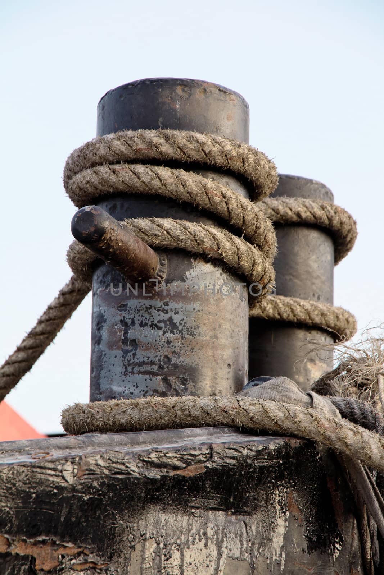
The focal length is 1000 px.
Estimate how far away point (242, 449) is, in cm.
107.9
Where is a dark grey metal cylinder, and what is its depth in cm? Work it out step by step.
Position in the image: (185, 301)
Endpoints: (166, 393), (175, 80)
Apparent size = √((175 - 166)² + (393 - 80)²) = 313 px
Actual size ≈ 43.1 cm
Depth = focal length × actual size / apparent size = 1000 × 43.1 / 313 = 137.7 cm
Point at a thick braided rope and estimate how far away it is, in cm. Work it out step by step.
Position in the image: (176, 152)
Endpoints: (72, 152), (273, 164)
Apparent size = √((273 - 72)² + (164 - 152)²) = 201 px
Actual size ≈ 27.9 cm
Depth = focal length × actual size / apparent size = 1000 × 27.9 / 201 = 138.8 cm
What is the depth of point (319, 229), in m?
1.823
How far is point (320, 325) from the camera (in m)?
1.753
